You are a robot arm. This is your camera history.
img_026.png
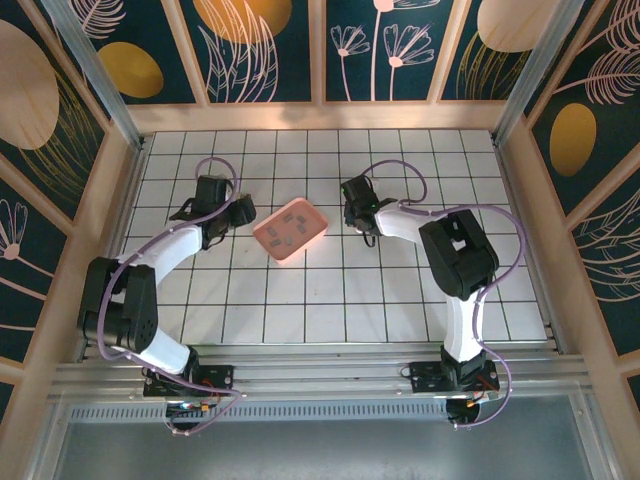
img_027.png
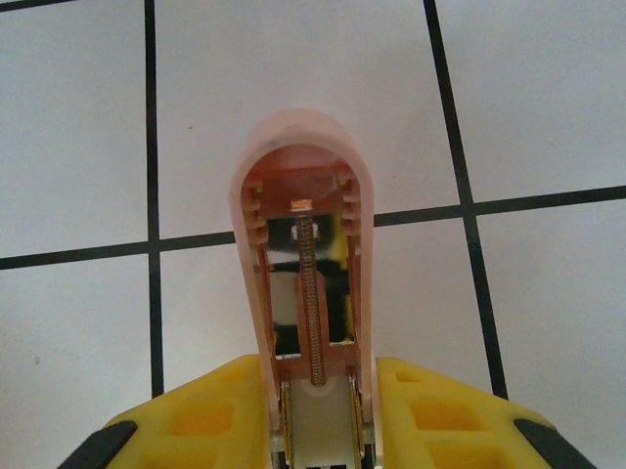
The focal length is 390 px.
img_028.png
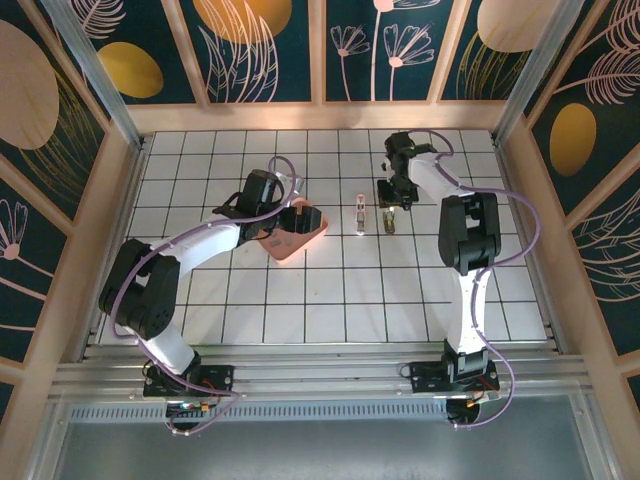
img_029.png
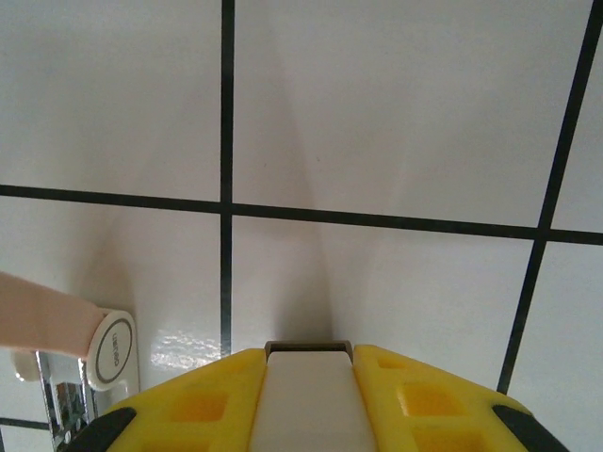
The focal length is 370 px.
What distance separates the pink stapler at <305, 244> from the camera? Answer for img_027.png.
7.6 centimetres

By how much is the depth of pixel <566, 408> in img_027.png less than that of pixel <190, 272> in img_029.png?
2.3 centimetres

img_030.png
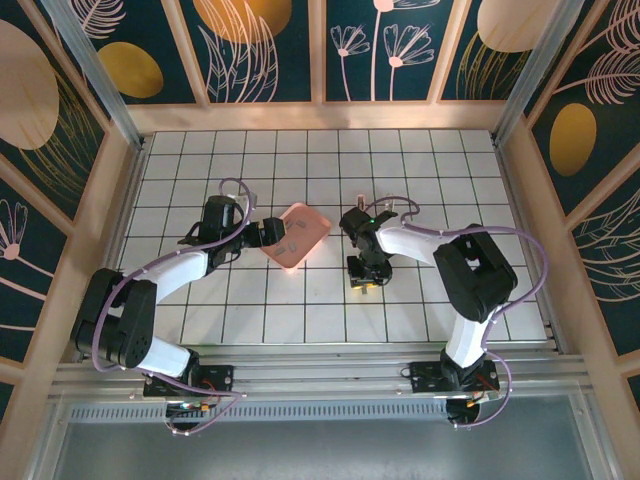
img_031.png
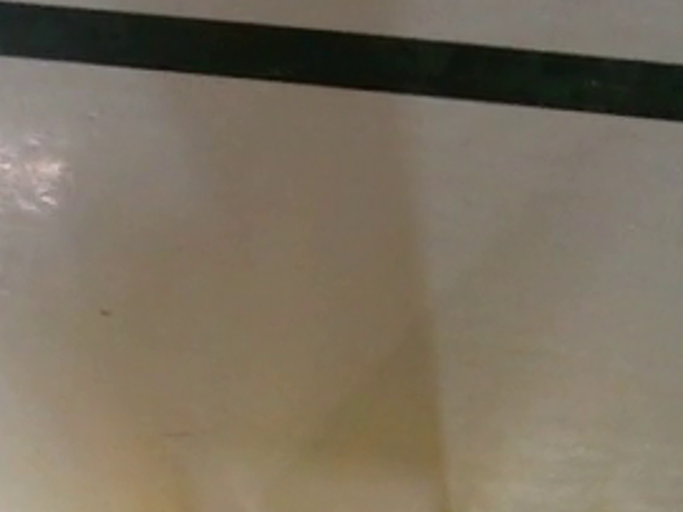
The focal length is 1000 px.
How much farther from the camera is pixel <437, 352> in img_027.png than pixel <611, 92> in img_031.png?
4.5 centimetres

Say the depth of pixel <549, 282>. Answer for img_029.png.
11.9 centimetres

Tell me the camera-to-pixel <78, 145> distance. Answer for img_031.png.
7.1 centimetres

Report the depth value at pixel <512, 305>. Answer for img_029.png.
12.2 centimetres

